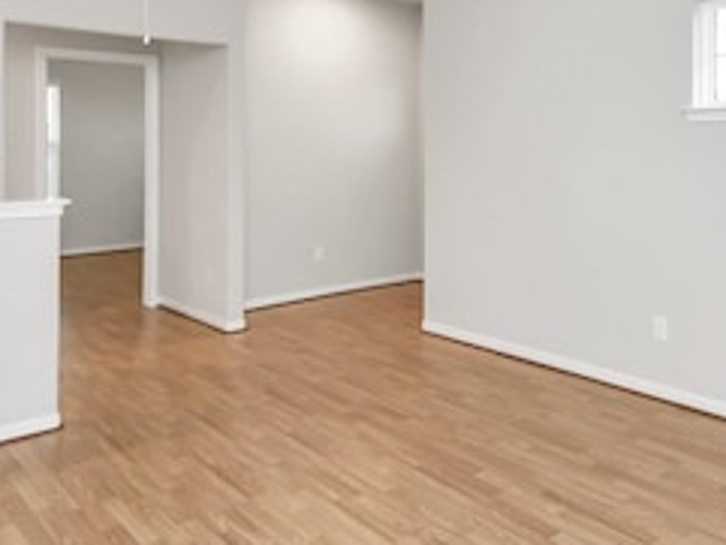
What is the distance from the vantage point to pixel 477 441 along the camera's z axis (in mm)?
3569

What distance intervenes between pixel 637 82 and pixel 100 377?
352 cm

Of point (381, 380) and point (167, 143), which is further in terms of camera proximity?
point (167, 143)

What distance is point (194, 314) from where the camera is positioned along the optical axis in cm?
605

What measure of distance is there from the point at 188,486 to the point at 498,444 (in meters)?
1.34

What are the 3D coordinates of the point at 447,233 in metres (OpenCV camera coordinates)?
(0.65, -0.31, 5.33)

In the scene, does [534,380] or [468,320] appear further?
[468,320]

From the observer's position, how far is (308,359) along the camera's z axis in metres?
4.92

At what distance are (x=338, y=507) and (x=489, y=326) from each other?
2.30 m

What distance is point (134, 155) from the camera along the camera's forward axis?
383 inches

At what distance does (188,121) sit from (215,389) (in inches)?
91.2

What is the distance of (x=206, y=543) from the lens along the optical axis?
2836mm

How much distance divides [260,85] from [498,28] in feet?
7.28

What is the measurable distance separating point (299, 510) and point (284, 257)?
3.55 meters

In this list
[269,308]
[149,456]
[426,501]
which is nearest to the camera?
[426,501]

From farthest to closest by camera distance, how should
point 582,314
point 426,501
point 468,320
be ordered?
1. point 468,320
2. point 582,314
3. point 426,501

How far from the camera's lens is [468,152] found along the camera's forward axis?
5.05 m

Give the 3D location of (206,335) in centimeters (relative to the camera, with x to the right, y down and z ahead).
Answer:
(-104, 38, 557)

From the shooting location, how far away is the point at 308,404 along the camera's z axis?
412 cm

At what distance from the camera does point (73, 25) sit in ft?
15.0

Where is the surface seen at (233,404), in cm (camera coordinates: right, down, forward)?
(-62, 64, 416)

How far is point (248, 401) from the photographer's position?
4.20 m

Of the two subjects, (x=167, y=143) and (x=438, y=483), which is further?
(x=167, y=143)
